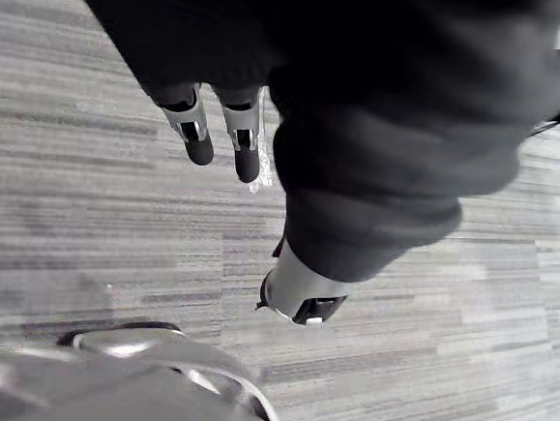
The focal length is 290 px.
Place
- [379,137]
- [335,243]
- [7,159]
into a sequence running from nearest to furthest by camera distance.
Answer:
1. [379,137]
2. [335,243]
3. [7,159]

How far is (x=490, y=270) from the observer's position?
32.11 inches

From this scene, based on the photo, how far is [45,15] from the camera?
546 millimetres

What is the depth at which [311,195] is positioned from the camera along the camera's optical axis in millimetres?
77

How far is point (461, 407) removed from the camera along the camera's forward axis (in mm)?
739

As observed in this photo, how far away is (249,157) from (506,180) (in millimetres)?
146

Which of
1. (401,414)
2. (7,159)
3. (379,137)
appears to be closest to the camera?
(379,137)

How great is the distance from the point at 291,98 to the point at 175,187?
1.810 ft

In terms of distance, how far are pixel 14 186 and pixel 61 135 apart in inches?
4.42

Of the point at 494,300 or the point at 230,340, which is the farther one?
the point at 494,300

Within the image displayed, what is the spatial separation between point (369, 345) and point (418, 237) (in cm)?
68.9

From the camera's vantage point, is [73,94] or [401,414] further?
[401,414]

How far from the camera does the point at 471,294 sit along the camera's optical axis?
2.578 ft

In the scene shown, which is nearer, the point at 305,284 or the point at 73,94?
the point at 305,284

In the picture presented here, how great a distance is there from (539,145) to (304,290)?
47.27 inches

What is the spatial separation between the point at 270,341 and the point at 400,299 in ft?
1.135

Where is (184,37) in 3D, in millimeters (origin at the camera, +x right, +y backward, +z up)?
(-25, -77, 45)

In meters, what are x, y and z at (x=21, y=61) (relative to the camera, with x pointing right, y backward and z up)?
(-0.458, -0.522, 0.264)

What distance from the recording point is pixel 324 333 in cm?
63.5

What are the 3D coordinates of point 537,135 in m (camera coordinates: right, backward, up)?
(0.837, -0.949, 0.241)

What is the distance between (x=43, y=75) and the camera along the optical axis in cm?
53.1

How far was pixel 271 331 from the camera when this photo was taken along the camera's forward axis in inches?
23.32

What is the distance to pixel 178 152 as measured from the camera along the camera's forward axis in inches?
23.29
